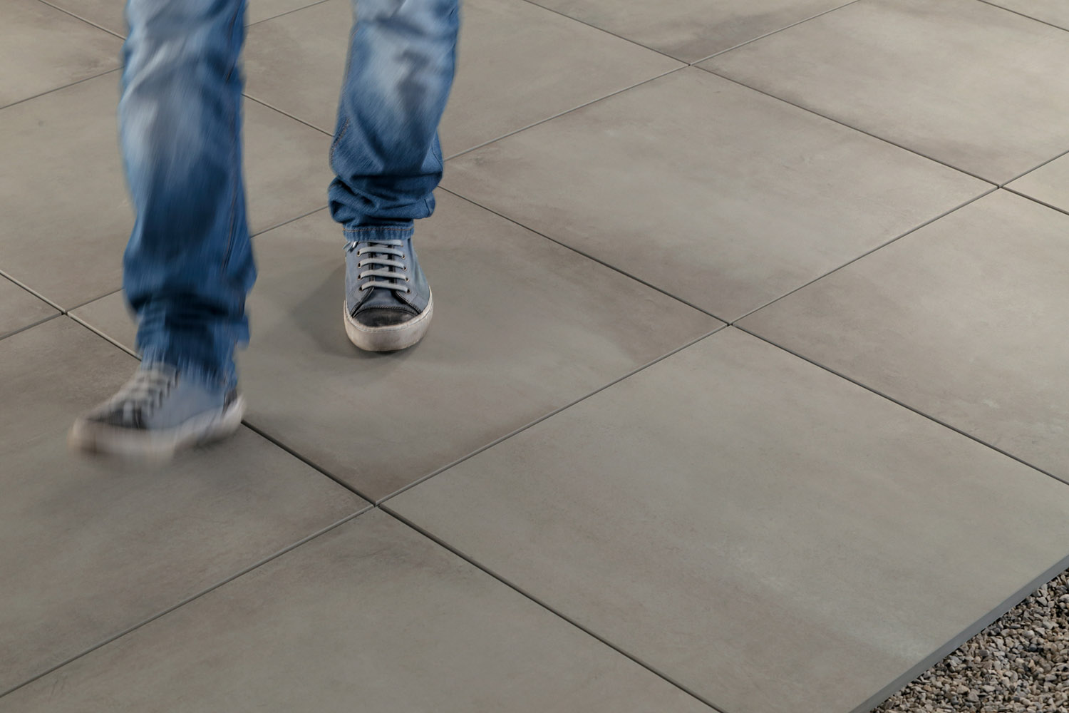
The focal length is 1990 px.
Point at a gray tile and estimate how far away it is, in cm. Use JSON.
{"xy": [465, 356], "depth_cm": 268.5}
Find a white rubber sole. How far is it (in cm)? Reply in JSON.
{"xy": [157, 438], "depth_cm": 238.1}
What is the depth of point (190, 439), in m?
2.439
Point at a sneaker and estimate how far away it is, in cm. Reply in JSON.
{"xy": [157, 415], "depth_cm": 237.6}
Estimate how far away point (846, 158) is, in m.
3.219
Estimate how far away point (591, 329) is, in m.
2.745
